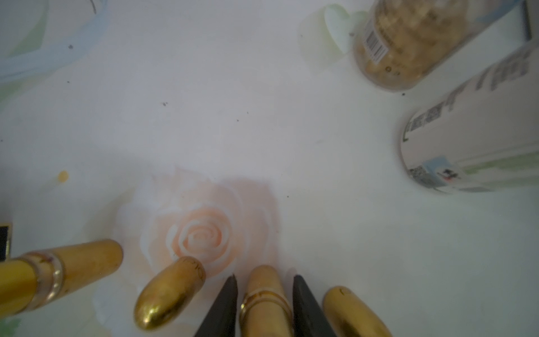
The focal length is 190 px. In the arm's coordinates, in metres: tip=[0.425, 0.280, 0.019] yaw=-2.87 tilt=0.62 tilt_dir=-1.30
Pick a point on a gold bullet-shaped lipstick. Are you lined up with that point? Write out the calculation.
Gold bullet-shaped lipstick: at (165, 296)
Spot straight below the gripper: (265, 283)
Gap right in the picture ~ -0.037 m
Gap up in the picture ~ 0.004 m
Picture right, in the arm's axes = (cos(yaw), sin(yaw)) = (cos(-2.87), sin(-2.87)) = (-0.963, -0.268)
Picture up, in the arm's axes = (-sin(yaw), cos(yaw)) = (0.268, -0.963)
Move = gap right * picture right + gap up * picture up = -0.037 * (-0.963, -0.268) + 0.004 * (0.268, -0.963) = (0.037, 0.006) m
New position = tip + move = (0.425, 0.280) + (0.037, 0.006) = (0.462, 0.286) m
Distance to move = sqrt(0.037**2 + 0.006**2) = 0.037 m
Lined up (within 0.02 m)? 0.037 >= 0.02, so no
